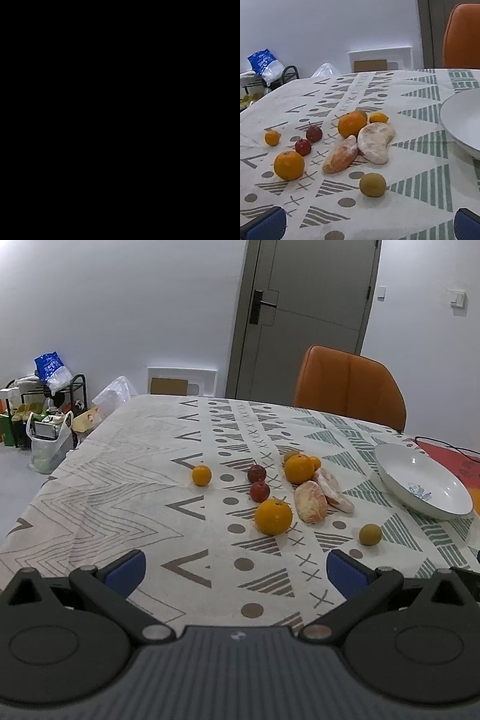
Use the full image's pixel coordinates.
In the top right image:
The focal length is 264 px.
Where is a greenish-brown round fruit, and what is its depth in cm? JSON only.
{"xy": [372, 184], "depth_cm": 27.4}
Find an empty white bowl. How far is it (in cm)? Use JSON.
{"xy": [474, 110], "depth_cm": 37.6}
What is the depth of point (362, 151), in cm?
33.5
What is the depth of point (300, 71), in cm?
206.4
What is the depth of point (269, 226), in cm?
11.2
